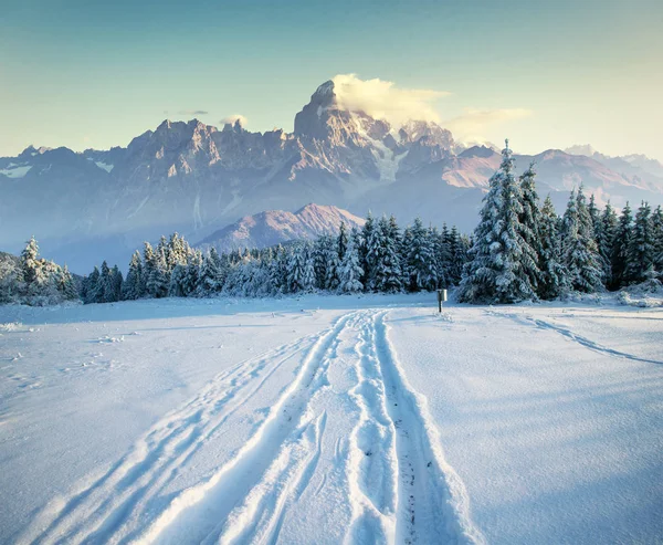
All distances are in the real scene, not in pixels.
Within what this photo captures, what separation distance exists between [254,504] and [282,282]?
44.9 m

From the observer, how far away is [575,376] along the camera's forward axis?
220 inches

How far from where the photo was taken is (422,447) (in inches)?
151

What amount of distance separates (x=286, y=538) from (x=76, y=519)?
77.2 inches

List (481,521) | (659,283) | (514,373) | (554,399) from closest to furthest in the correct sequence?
(481,521) → (554,399) → (514,373) → (659,283)

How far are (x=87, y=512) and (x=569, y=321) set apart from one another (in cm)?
1235

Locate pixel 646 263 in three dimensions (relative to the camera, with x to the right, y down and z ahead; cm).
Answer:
(2991, -84, 2962)

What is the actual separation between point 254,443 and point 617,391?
5.49 metres

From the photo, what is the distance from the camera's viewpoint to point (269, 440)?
165 inches

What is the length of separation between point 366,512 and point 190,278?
56.4m

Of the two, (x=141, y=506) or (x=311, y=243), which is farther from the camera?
(x=311, y=243)

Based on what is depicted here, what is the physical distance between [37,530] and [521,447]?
4.86 meters

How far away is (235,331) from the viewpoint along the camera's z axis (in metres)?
12.2

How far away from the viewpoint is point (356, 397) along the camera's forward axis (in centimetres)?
534

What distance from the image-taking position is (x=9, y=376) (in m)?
7.01

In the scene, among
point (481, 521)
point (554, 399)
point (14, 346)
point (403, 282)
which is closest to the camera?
point (481, 521)

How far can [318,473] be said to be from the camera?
3.41 metres

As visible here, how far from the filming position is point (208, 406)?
17.1 feet

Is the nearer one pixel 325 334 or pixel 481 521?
pixel 481 521

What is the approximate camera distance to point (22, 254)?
136 feet

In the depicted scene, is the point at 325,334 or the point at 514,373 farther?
the point at 325,334

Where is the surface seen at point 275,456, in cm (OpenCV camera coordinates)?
(-67, 221, 377)

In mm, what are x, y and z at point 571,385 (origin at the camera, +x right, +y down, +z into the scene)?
(4017, 1884, 5223)
